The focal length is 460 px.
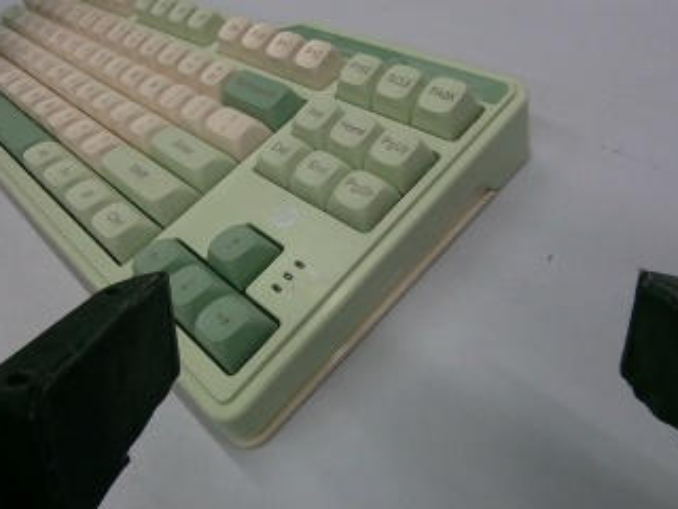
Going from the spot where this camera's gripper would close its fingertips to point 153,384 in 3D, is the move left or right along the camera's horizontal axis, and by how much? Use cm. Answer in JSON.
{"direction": "left", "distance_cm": 4.6}

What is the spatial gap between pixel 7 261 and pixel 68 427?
0.181 meters

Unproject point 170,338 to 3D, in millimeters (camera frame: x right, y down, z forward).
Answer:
(-32, 16, 89)

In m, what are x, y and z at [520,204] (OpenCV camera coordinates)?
(0.067, -0.019, 0.169)

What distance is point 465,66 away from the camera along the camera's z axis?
0.575 feet

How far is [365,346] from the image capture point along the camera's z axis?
0.482 feet

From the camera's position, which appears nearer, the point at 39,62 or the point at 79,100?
the point at 79,100

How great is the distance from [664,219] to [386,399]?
11.2 cm

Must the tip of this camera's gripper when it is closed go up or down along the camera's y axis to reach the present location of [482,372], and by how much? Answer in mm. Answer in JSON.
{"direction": "down", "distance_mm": 28}

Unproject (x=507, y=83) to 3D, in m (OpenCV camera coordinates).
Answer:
(0.061, -0.062, 0.164)

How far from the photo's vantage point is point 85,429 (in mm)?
65

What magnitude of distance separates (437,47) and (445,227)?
0.136 meters

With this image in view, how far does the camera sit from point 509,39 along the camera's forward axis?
237mm

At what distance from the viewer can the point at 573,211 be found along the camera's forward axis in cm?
16.2

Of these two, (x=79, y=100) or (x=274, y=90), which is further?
(x=79, y=100)

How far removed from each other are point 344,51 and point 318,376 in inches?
5.50

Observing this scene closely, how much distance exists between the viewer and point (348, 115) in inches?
6.40

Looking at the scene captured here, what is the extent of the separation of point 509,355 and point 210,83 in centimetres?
16.2

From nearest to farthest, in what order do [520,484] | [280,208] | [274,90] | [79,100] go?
1. [520,484]
2. [280,208]
3. [274,90]
4. [79,100]

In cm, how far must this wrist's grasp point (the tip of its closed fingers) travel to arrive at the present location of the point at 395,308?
4.3

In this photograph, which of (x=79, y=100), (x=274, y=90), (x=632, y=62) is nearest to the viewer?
(x=274, y=90)

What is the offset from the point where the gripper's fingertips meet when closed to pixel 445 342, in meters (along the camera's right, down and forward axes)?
(0.020, 0.021, 0.030)

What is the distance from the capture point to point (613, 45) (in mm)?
217

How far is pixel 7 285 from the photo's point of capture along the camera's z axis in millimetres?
196

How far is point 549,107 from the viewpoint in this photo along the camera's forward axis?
7.82 inches

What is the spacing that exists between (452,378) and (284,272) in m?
0.059
